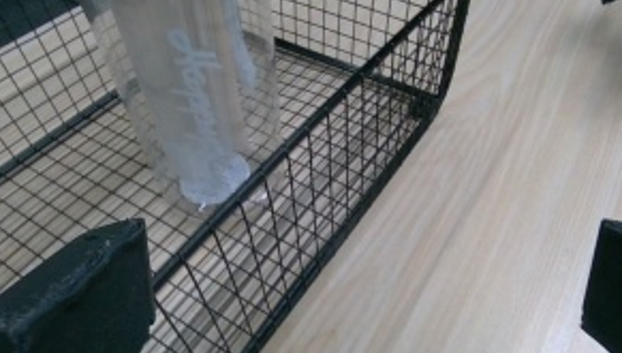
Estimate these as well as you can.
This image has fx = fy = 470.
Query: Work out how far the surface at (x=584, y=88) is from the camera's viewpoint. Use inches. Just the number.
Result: 13.5
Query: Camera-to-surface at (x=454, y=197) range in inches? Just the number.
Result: 11.0
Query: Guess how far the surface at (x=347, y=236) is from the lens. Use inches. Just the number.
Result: 10.4
